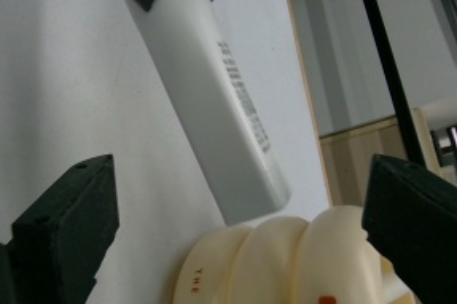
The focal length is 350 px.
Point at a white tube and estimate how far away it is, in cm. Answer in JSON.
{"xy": [179, 27], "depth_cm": 9.6}
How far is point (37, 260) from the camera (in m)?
0.062
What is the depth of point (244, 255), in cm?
15.9
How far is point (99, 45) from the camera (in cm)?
18.0
